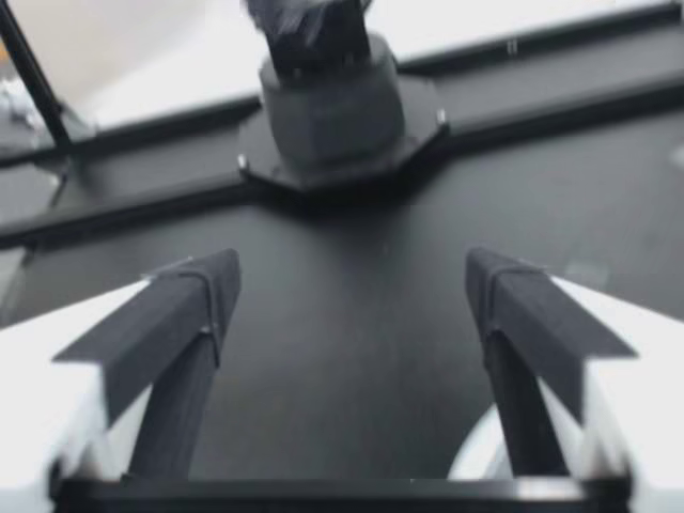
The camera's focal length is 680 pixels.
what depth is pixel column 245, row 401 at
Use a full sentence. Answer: From where the picture was taken, pixel column 245, row 401 is about 45.7 centimetres away.
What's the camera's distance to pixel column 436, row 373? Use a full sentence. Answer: By my estimate, pixel column 436, row 373 is 44.1 centimetres from the camera.
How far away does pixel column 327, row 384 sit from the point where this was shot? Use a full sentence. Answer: In camera coordinates, pixel column 327, row 384 has a depth of 45.4 centimetres.
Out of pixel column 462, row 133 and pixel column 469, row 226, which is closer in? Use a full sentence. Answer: Depth-wise, of pixel column 462, row 133 and pixel column 469, row 226, the nearer is pixel column 469, row 226.
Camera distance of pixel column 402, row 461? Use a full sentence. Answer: In this image, the depth of pixel column 402, row 461 is roughly 39.4 centimetres.
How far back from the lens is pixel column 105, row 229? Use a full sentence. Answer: Looking through the camera, pixel column 105, row 229 is about 67.7 centimetres away.
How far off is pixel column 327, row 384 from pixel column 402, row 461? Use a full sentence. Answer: From pixel column 402, row 461 to pixel column 327, row 384 it is 8.2 centimetres.
